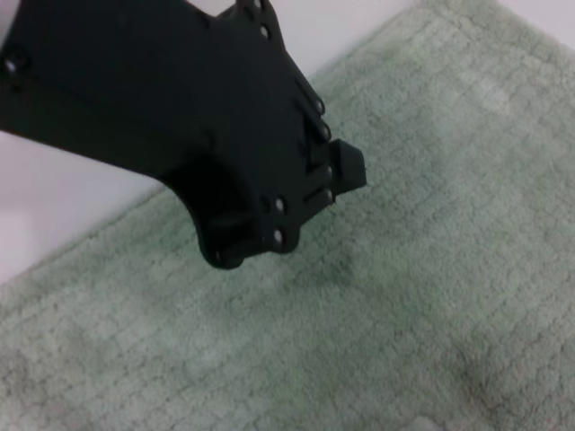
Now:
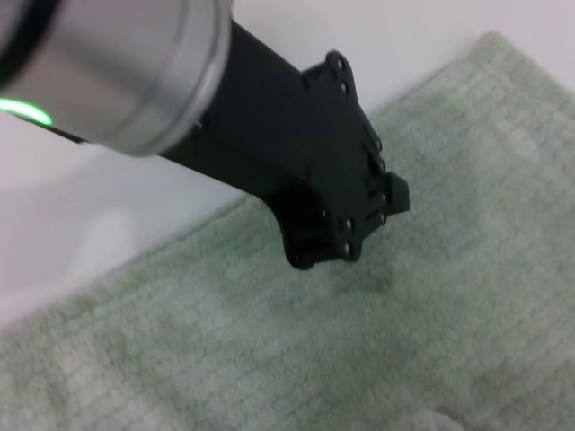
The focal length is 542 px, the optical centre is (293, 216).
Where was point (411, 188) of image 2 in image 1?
[365, 155]
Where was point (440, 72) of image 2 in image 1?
[392, 21]
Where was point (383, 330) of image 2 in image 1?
[342, 326]
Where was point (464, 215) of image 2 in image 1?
[429, 183]
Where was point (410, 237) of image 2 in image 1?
[368, 212]
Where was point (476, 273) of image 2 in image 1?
[448, 248]
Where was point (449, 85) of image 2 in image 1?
[404, 35]
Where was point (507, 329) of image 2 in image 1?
[489, 313]
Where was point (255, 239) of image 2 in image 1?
[184, 229]
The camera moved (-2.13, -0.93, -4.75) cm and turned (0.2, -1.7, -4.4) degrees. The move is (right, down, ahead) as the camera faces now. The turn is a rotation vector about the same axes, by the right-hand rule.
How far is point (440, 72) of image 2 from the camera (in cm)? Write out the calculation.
In image 1: (392, 21)
Lens distortion: small
Without the rotation = (392, 21) rotated by (-0.2, 1.7, 4.4) degrees = (423, 31)
Disparity in y = 31 - 72 = -41 px
Pixels from centre = 31 - 216 = -185 px
Depth = (focal length * move down - pixels from centre * move ahead) / disparity = (542 * (-0.93) - (-185) * (-4.75)) / (-41) = (-504.06 - 878.75) / (-41) = -1382.81 / (-41) = 33.7 cm
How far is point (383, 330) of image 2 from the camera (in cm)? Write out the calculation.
In image 1: (342, 326)
Lens distortion: small
Without the rotation = (342, 326) rotated by (-0.2, 1.7, 4.4) degrees = (350, 332)
Disparity in x = 350 - 383 = -33 px
Pixels from centre = 350 - 293 = 57 px
Depth = (focal length * move right - pixels from centre * move ahead) / disparity = (542 * (-2.13) - 57 * (-4.75)) / (-33) = (-1154.46 - (-270.75)) / (-33) = -883.71 / (-33) = 26.8 cm
